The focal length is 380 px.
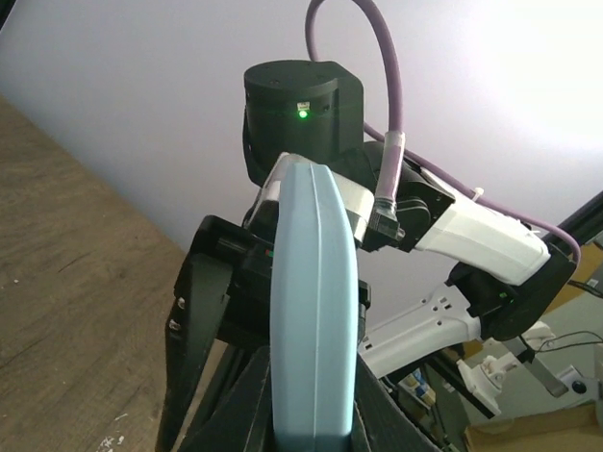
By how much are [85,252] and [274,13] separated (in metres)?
0.490

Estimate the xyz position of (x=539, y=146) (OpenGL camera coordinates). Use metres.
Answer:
(0.416, 0.139, -0.653)

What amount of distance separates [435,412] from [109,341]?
0.889 m

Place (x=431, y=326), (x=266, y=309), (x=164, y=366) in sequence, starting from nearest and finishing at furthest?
(x=266, y=309) → (x=431, y=326) → (x=164, y=366)

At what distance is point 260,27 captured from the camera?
2.129 feet

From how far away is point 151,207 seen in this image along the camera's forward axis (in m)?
0.760

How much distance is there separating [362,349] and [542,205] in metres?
0.479

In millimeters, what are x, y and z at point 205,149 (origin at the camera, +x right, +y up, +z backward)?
(-183, 145, -718)

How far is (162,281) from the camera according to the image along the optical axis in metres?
0.612

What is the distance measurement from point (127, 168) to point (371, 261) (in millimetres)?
514

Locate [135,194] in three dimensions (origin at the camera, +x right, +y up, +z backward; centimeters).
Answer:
(-33.4, 6.2, -75.6)

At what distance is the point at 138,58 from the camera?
2.240 ft

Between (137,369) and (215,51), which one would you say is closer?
(137,369)

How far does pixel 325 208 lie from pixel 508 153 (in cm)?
70.2

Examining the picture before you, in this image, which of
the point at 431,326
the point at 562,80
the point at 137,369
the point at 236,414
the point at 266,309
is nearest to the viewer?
the point at 236,414

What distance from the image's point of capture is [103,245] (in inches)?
22.67

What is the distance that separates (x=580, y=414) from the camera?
293.4 centimetres

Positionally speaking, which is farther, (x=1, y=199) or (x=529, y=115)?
(x=529, y=115)

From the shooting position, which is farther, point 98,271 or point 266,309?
point 98,271

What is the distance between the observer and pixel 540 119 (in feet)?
2.096

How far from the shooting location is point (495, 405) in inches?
51.35

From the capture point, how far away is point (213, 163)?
72.4 centimetres

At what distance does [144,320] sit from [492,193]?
624 mm
